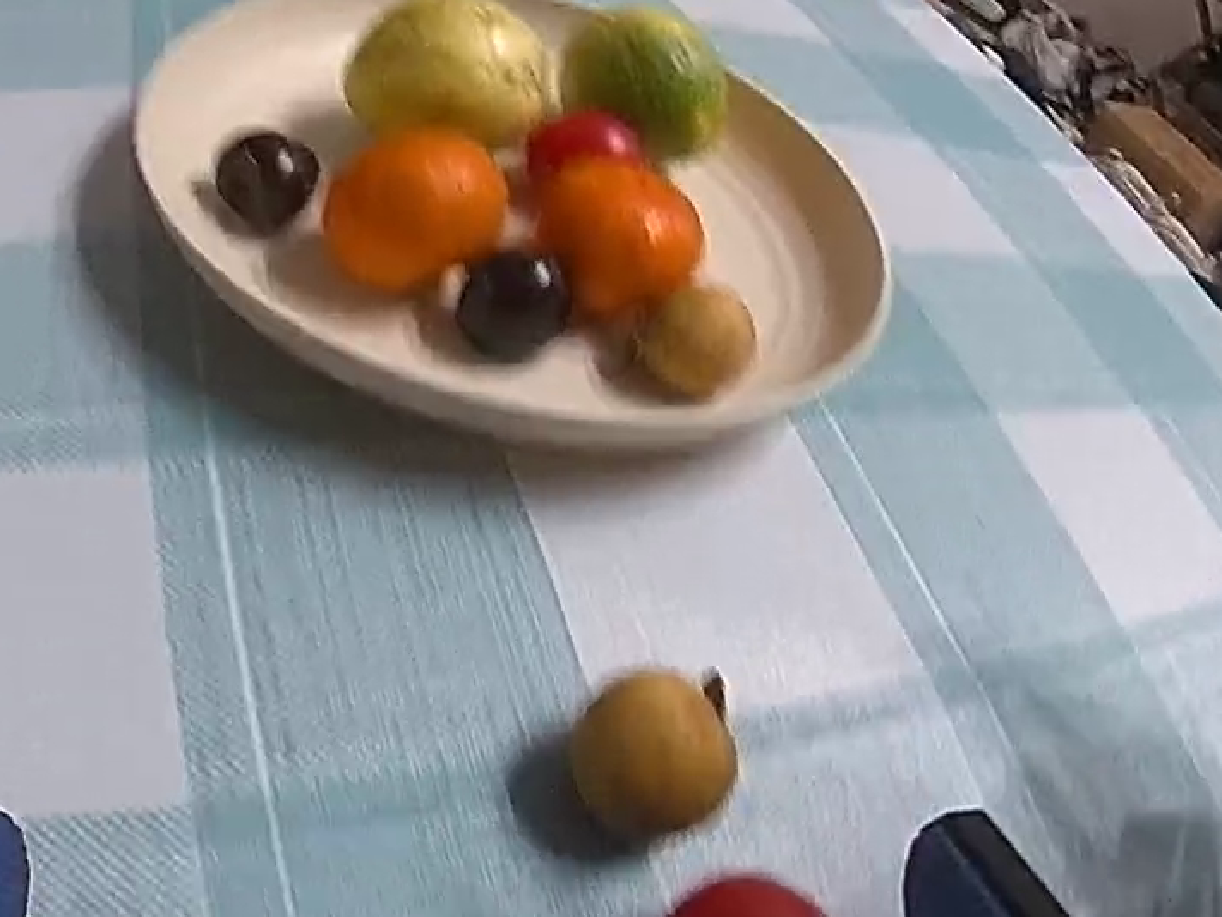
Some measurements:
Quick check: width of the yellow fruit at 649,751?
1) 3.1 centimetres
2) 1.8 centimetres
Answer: 1
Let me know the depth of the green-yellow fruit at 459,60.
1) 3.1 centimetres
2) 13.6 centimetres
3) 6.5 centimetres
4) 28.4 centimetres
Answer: 4
